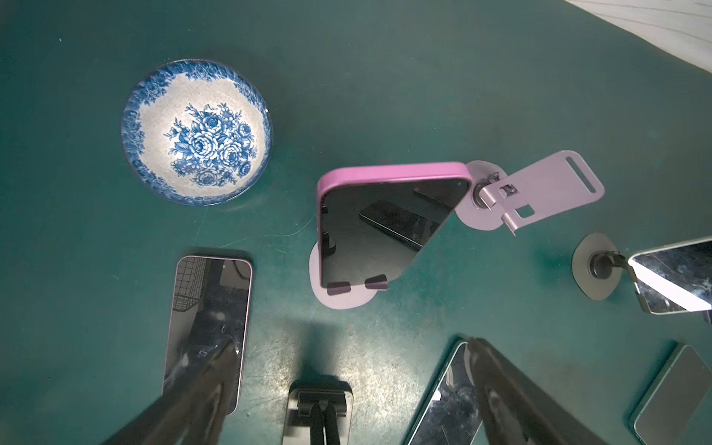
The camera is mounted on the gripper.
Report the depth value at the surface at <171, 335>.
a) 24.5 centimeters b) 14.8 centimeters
a)
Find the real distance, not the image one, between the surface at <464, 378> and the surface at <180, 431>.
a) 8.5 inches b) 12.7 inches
b)
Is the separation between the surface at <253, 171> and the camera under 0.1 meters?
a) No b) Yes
a)
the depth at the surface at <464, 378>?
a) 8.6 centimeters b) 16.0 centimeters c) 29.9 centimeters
c)
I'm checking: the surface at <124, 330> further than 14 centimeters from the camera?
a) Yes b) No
a)
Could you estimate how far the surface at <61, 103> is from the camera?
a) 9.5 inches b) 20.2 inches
a)
